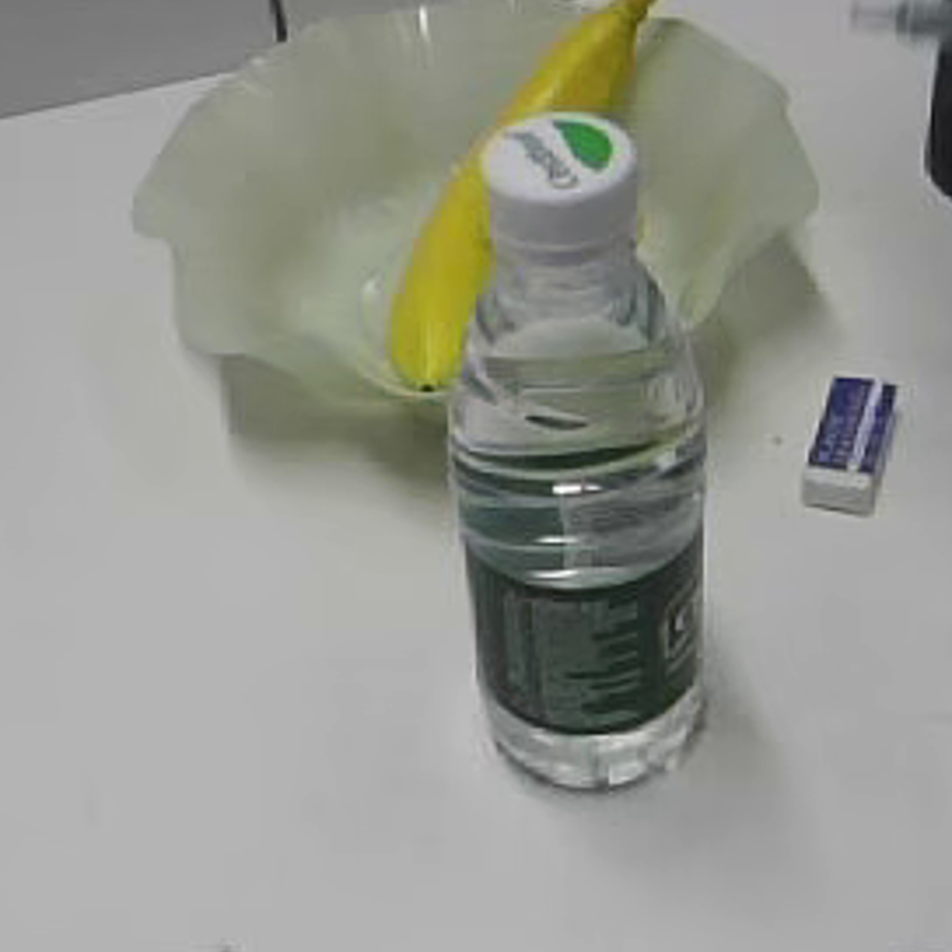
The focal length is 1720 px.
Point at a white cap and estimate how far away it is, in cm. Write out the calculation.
Position in the image: (561, 169)
Opposite edges: (488, 183), (635, 183)
Apparent size = 635 - 488 = 147 px
Real size ~ 2.8 cm
Depth = focal length * real size / apparent size = 1720 * 2.8 / 147 = 32.8 cm
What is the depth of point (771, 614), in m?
0.482
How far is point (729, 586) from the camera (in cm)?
49.0
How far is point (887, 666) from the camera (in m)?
0.465
